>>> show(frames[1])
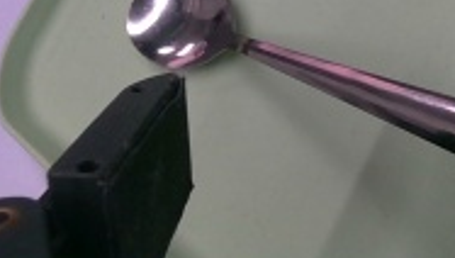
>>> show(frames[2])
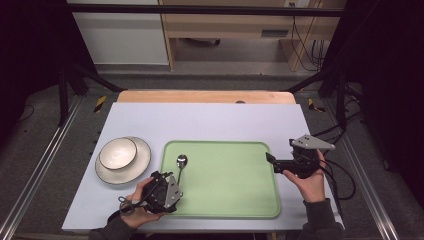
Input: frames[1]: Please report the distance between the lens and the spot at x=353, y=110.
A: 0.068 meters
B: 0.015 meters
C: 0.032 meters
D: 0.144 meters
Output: D
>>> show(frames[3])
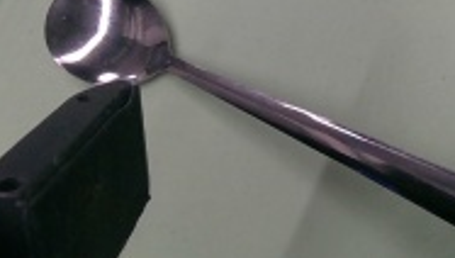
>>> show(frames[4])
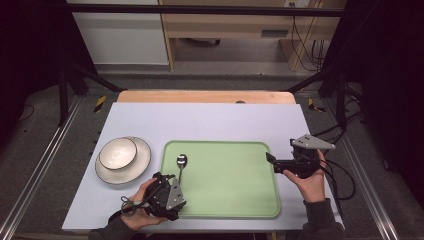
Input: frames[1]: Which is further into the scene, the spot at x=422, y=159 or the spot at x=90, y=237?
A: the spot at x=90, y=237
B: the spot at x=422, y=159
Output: B
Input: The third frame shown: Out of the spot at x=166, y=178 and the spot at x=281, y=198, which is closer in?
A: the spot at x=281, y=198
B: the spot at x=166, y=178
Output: A
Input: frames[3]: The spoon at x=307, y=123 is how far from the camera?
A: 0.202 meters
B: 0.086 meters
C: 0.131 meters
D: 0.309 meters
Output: C
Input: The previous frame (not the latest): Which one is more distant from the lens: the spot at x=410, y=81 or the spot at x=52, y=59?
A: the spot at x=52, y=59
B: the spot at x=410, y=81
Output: A
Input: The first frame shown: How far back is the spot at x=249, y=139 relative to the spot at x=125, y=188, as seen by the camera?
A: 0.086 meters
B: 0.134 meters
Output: A
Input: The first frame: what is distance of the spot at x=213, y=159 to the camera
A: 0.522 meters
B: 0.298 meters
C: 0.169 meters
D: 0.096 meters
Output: C
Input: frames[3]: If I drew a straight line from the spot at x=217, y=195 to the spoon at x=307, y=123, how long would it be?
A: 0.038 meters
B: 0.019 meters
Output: A
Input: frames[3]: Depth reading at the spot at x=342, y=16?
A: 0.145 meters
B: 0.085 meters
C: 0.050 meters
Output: A
